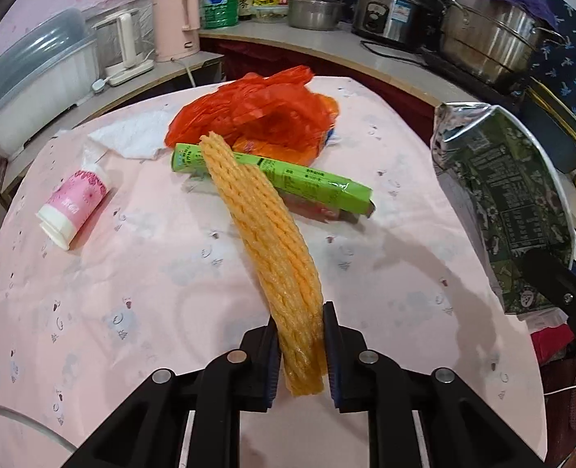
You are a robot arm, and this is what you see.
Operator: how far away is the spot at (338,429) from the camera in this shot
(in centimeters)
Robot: 11.8 centimetres
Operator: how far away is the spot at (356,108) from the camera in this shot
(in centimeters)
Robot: 32.2 centimetres
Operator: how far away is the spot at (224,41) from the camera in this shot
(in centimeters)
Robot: 57.8 centimetres
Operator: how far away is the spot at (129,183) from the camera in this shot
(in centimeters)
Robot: 23.0 centimetres
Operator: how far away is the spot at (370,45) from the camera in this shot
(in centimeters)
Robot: 51.9 centimetres
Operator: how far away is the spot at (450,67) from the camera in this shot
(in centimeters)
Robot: 40.5 centimetres
